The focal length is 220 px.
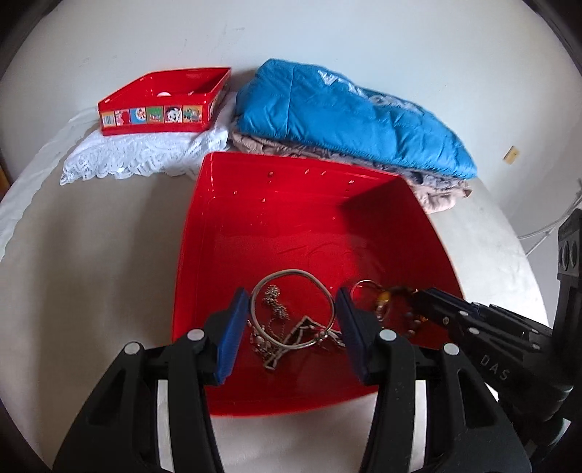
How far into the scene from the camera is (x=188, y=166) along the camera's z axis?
0.905ft

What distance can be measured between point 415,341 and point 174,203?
0.325 meters

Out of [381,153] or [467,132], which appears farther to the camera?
[467,132]

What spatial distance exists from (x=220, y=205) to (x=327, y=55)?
46.4 centimetres

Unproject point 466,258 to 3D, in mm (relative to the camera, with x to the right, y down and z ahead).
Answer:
(310, 35, 309)

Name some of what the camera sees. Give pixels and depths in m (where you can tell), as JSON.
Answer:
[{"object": "white lace cloth", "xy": [138, 160]}, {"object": "pale table", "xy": [91, 254]}, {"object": "large red tray", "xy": [291, 203], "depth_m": 0.285}, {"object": "silver bangle", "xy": [294, 309]}, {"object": "small red tin", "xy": [165, 100], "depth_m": 0.260}]

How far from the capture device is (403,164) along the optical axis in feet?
1.052

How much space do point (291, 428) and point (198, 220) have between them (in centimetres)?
20.6

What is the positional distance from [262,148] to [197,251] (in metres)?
0.205

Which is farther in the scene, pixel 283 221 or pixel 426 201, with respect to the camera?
pixel 426 201

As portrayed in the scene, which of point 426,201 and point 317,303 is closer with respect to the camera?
point 317,303

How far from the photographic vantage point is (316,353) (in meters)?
0.183

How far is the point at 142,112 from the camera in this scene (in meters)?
0.264

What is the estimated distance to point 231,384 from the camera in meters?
0.151

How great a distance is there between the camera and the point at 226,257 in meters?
0.222

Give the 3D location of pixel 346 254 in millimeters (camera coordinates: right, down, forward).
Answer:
(64, 17, 259)

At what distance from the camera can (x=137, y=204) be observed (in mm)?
232

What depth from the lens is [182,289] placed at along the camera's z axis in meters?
0.136
